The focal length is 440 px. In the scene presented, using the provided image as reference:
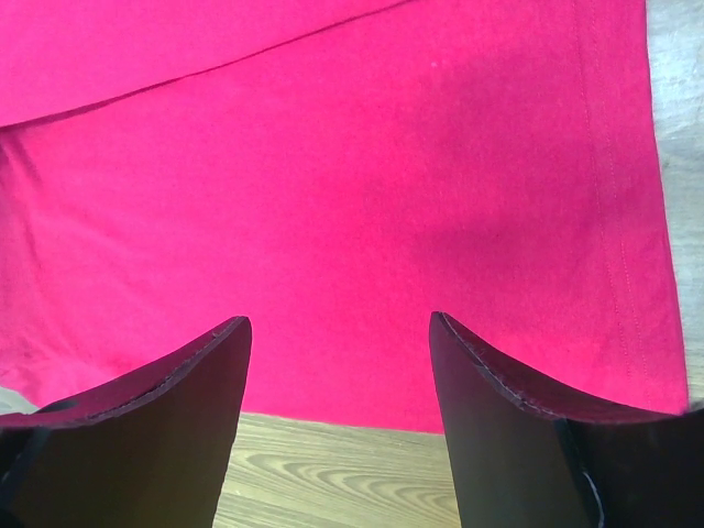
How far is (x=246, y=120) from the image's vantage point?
0.245 m

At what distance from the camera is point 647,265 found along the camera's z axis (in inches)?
7.31

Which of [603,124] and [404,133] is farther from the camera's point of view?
[404,133]

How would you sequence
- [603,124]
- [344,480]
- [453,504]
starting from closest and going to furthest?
1. [603,124]
2. [453,504]
3. [344,480]

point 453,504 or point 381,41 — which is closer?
point 381,41

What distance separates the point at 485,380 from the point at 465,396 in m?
0.017

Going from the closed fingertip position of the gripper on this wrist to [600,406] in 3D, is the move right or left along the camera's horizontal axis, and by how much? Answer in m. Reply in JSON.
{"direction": "right", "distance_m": 0.045}

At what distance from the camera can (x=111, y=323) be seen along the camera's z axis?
36.1 cm

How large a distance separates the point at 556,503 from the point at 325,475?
28.4cm

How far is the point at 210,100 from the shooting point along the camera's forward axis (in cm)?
25.0

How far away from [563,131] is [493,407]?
0.475ft

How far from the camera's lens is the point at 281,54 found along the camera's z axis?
223mm

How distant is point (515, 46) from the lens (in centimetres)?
18.0

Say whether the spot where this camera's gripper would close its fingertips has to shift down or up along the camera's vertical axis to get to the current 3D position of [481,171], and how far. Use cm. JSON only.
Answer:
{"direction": "up", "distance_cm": 6.4}

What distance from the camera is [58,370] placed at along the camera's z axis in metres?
0.417

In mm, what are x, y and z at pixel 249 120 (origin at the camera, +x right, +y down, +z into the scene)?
(-59, -83, 244)

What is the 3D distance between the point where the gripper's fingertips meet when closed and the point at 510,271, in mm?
104

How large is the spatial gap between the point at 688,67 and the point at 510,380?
15.2 cm

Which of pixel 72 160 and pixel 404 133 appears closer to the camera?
pixel 404 133

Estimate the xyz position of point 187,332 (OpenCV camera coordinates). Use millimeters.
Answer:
(-124, 49, 323)

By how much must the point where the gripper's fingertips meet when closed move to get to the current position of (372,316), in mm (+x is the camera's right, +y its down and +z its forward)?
(16, 9, 103)

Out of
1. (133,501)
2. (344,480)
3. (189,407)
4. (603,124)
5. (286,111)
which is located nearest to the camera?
(133,501)

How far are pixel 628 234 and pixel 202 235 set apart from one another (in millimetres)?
240

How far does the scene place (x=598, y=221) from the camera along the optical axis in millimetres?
188

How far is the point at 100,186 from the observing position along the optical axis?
313 mm

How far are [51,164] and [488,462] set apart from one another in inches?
14.61

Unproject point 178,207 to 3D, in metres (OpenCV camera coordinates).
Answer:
(-0.116, -0.040, 0.286)
